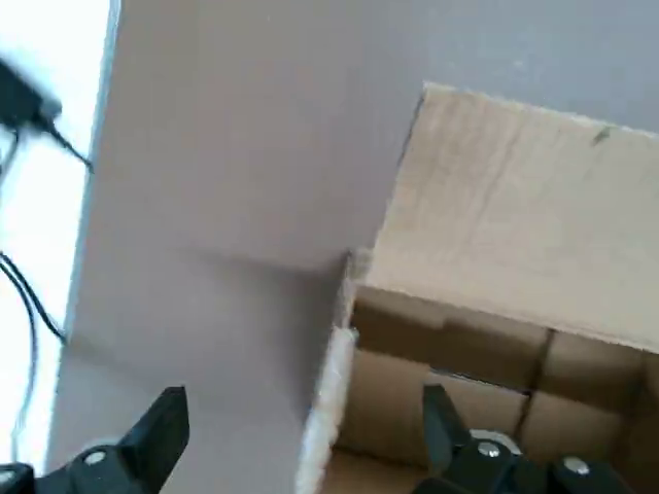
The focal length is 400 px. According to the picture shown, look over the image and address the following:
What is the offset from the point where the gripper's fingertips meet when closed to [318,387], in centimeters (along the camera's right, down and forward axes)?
(-0.5, 10.4, 29.9)

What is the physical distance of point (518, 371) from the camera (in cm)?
44.3

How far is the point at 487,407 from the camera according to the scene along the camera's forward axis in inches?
17.66

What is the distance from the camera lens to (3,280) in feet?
1.514

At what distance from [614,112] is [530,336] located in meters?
0.251

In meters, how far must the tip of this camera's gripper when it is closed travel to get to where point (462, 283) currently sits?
0.118

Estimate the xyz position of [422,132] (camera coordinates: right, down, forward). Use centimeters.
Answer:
(4.2, -5.4, 18.3)

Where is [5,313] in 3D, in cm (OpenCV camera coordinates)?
(-38.2, 7.6, 46.5)

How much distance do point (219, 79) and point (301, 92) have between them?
89 mm

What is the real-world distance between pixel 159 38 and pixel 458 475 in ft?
1.586

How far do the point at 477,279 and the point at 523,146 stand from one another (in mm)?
79

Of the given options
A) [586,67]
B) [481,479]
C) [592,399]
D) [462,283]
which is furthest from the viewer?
[592,399]

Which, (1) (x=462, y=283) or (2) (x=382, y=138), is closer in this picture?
(1) (x=462, y=283)

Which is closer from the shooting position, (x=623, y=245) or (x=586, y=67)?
(x=623, y=245)

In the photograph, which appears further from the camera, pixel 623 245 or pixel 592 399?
pixel 592 399

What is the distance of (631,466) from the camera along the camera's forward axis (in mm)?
438

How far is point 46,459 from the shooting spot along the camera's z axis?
0.481 m

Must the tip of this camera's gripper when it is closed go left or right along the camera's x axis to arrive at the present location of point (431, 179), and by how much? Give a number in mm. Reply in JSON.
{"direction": "right", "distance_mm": 58}

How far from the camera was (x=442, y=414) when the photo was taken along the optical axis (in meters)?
0.116

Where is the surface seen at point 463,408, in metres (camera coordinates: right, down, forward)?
(0.151, 0.181, 0.450)

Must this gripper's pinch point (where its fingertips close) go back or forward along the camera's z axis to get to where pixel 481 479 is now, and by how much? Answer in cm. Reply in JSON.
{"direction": "back", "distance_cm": 7.0}

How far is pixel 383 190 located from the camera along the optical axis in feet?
1.409

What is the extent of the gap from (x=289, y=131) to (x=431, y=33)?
178mm

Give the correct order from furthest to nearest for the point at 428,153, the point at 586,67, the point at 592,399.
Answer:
the point at 592,399
the point at 586,67
the point at 428,153

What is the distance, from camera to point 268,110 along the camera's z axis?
1.398ft

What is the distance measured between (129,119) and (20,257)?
20.7 centimetres

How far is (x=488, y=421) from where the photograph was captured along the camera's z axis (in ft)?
1.477
